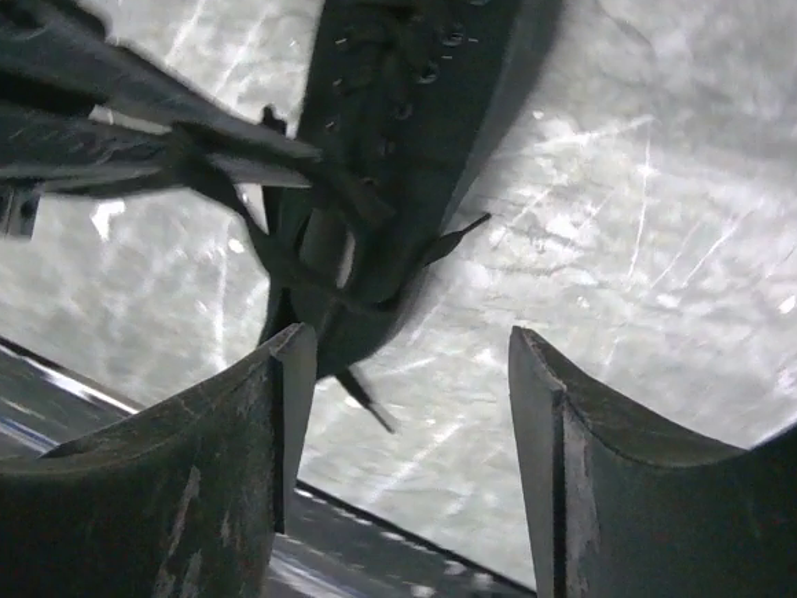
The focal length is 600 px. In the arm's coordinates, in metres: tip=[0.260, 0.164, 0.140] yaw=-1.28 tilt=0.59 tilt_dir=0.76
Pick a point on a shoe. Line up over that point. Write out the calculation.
Shoe: at (443, 6)
Where the gripper would land: (512, 208)
Error right in the image ≈ -0.018 m
Error up in the image ≈ 0.083 m
Image right, in the arm's axes = (cos(yaw), sin(yaw)) = (cos(-1.28), sin(-1.28)) = (0.287, -0.958)
Image up, in the arm's axes = (-sin(yaw), cos(yaw)) = (0.958, 0.287)
Move = error right × image right + error up × image up = -0.018 × (0.287, -0.958) + 0.083 × (0.958, 0.287) = (0.074, 0.041) m
New position = tip + move = (0.260, 0.164) + (0.074, 0.041) = (0.334, 0.205) m
Distance to move = √(0.074² + 0.041²) = 0.085 m
Lined up before moving (within 0.02 m)? 0.085 ≥ 0.02, so no
